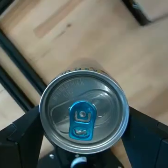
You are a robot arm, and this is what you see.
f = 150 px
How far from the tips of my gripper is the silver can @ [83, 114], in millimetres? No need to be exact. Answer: 28 mm
